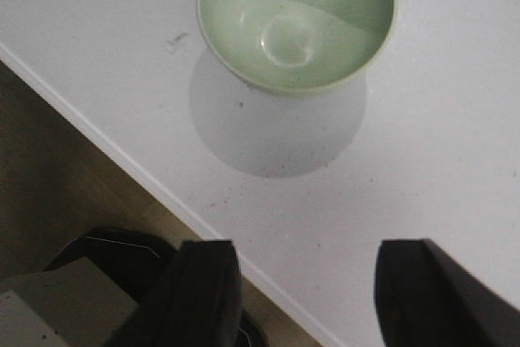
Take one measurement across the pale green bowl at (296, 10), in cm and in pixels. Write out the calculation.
Actual span ≈ 12.8 cm
Edge pixels: (199, 15), (393, 15)
Span in pixels = 393 - 199 = 194 px
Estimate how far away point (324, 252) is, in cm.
32.4
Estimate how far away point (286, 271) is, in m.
0.321
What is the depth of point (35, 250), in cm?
108.8
